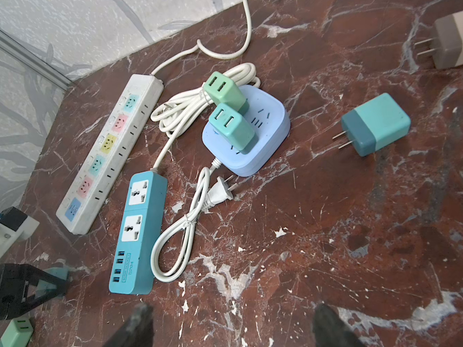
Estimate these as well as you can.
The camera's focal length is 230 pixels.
### To center the teal plug at pixel [377, 123] on the gripper's axis, what sideways and vertical motion is required?
right: 14.2cm, up: 3.5cm

### how far ahead along the gripper direction is the teal plug at pixel [377, 123]
15.6cm

### Horizontal alignment with the blue power strip at pixel [132, 276] requires moving which way, left or right?
left

### Tell me the along-axis distance from the gripper's tips to the blue power strip at pixel [132, 276].
15.5cm

